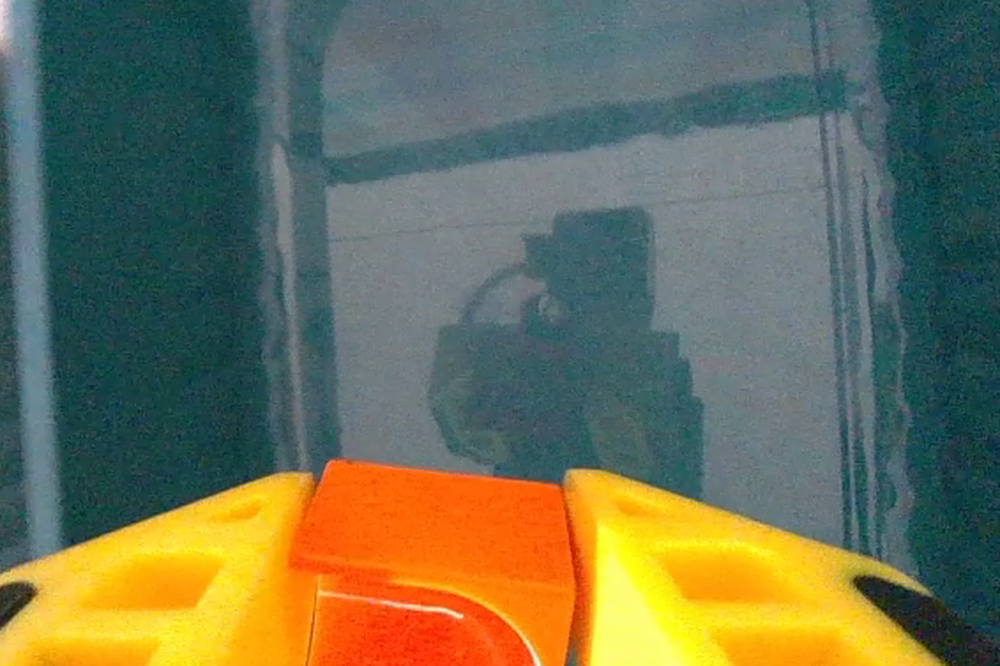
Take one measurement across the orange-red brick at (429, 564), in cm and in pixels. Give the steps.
Real span ~ 3.1 cm
Edge pixels: (294, 564), (573, 564)
Apparent span = 573 - 294 = 279 px
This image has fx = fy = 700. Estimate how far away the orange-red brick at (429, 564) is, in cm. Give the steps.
Depth = focal length * real span / apparent span = 700 * 3.1 / 279 = 7.8 cm
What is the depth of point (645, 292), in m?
0.15
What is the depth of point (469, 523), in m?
0.08
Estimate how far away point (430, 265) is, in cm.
16.2
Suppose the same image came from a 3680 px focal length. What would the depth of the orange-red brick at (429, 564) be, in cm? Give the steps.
Depth = focal length * real span / apparent span = 3680 * 3.1 / 279 = 40.9 cm
